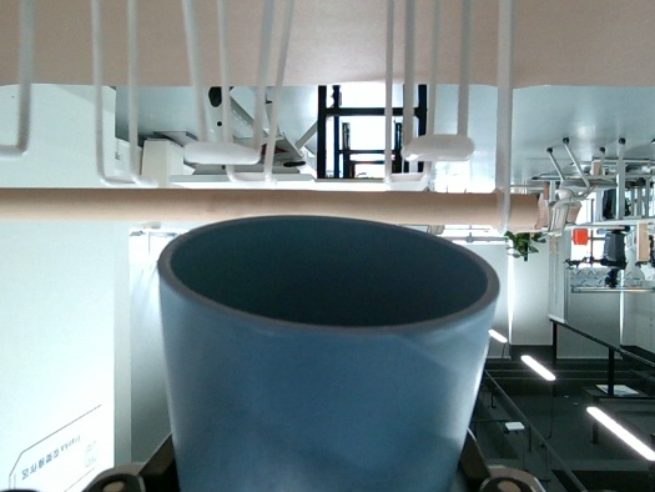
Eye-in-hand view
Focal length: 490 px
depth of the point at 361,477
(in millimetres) 91
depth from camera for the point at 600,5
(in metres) 0.358
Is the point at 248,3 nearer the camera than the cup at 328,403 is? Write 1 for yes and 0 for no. 0
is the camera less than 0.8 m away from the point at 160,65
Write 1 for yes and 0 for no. 1
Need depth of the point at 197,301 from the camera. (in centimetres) 8.8
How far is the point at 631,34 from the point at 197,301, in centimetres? 47.5
